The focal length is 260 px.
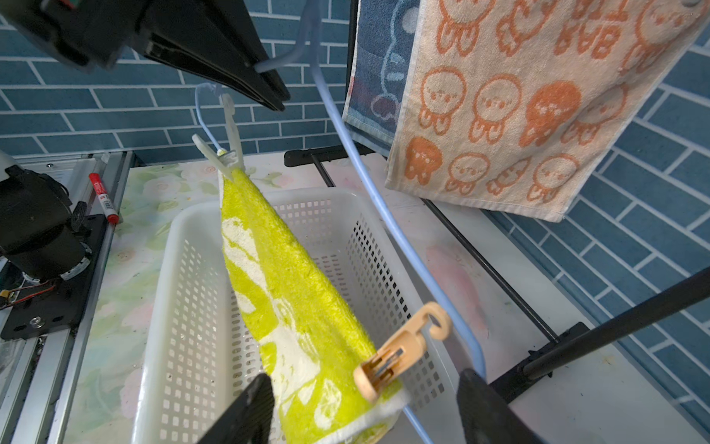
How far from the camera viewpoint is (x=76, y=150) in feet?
1.832

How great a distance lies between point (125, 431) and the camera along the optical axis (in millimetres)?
271

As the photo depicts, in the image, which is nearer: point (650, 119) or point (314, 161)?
point (650, 119)

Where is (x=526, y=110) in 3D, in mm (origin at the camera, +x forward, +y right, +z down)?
(284, 186, -112)

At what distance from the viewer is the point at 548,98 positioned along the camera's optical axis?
27.6 centimetres

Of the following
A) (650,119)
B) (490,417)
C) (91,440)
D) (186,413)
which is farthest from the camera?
(650,119)

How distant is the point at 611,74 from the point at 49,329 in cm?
68.8

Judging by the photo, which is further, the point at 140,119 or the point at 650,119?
the point at 140,119

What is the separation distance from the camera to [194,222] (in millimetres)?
358

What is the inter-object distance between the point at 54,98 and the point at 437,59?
2.248 feet

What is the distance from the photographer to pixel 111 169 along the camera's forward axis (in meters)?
0.545

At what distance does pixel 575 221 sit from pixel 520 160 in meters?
0.248

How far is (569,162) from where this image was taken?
32.7 centimetres

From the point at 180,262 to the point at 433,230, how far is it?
438mm

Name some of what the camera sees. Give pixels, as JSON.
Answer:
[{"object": "tan clothespin", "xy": [397, 349]}, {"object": "pale clothespin", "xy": [232, 133]}, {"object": "pale blue hanger", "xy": [385, 216]}]

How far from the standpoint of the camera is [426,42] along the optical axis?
26.5 cm

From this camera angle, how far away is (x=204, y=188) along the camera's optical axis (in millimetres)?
554

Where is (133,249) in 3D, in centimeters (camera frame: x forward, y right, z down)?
(42.9, -36.2, 4.3)
